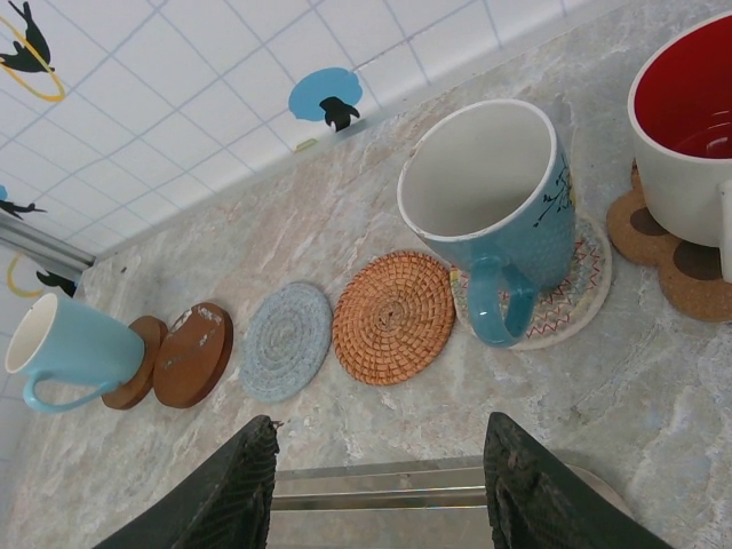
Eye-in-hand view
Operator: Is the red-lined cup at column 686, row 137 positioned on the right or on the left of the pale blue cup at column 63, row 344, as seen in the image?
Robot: right
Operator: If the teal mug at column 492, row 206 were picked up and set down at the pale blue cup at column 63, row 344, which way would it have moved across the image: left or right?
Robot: left
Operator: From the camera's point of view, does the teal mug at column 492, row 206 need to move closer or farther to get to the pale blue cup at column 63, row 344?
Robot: farther
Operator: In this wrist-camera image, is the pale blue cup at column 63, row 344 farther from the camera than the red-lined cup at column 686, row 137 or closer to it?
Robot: farther
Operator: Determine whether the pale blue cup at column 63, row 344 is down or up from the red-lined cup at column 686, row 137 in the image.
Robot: down
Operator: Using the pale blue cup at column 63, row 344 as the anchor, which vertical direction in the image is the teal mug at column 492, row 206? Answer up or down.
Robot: up
